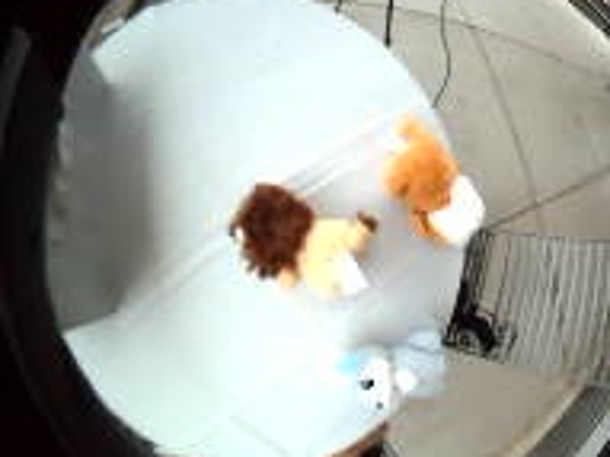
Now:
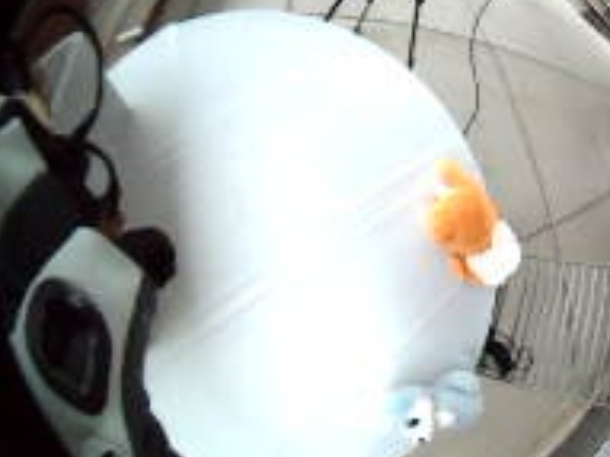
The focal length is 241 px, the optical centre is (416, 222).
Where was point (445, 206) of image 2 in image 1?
[401, 158]
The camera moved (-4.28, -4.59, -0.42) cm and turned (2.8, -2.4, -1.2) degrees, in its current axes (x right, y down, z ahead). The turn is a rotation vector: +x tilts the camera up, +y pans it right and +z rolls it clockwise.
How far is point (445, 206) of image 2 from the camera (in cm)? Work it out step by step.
Match in image 1: (401, 158)
Lens distortion: small
Without the rotation = (401, 158) rotated by (-2.8, 2.4, 1.2) degrees = (412, 170)
Shift in y = 170 - 206 = -36 px
Pixels from centre = 170 - 222 = -52 px
Depth = (focal length * move down - pixels from centre * move ahead) / shift = (241 * (-4.59) - (-52) * (-0.42)) / (-36) = (-1106.19 - 21.84) / (-36) = -1128.03 / (-36) = 31.3 cm
